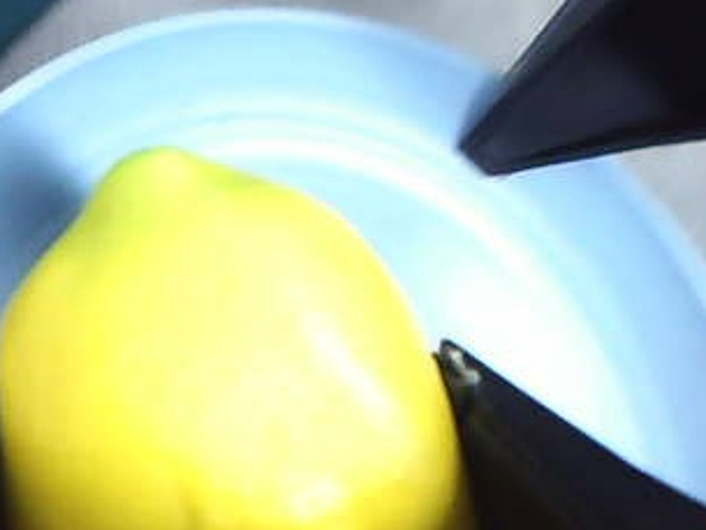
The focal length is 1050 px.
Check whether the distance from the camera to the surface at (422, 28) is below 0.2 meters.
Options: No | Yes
No

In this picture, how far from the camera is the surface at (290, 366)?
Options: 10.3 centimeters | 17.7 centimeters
10.3 centimeters

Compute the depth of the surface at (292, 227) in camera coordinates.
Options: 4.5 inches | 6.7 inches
4.5 inches

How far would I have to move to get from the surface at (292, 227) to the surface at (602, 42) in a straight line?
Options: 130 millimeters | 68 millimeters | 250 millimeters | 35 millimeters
130 millimeters

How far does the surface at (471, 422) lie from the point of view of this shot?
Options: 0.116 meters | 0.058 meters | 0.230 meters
0.116 meters

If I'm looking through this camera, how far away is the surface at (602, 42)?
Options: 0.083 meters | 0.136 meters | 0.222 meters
0.222 meters

